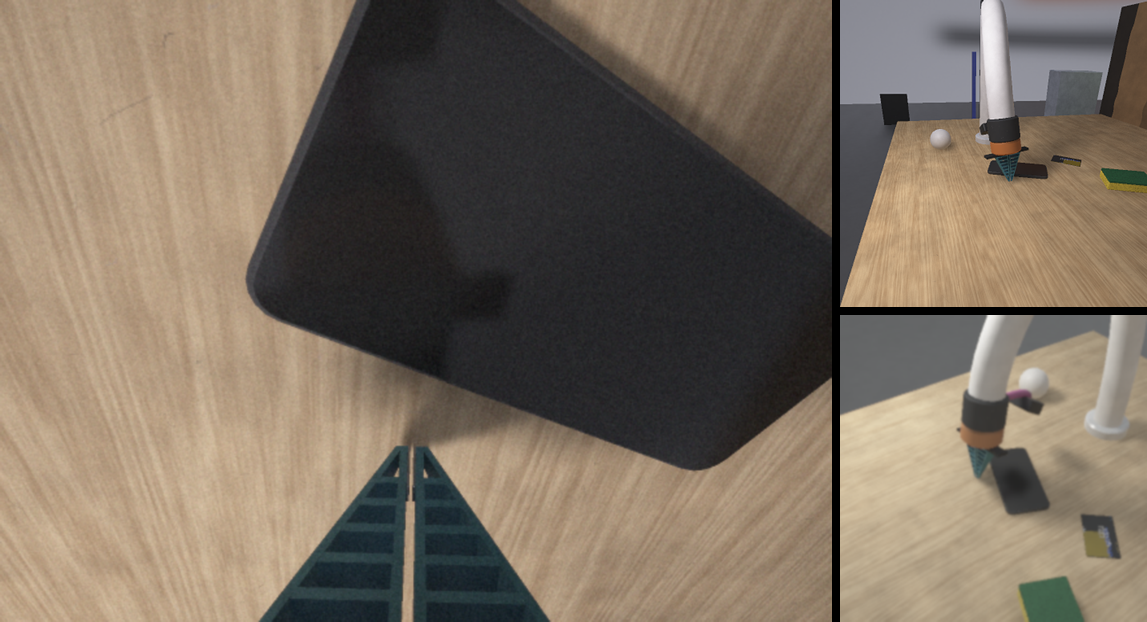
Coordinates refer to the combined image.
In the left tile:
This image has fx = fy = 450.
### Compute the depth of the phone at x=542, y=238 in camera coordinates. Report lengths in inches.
Estimated at 3.8 inches.

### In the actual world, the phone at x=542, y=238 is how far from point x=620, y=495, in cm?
12.0 centimetres

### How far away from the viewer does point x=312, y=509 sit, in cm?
Estimated at 15.4 centimetres.

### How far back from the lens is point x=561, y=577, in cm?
19.7 centimetres or so.

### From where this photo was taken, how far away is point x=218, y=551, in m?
0.162 metres, roughly.

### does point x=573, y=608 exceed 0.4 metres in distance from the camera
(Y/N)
N

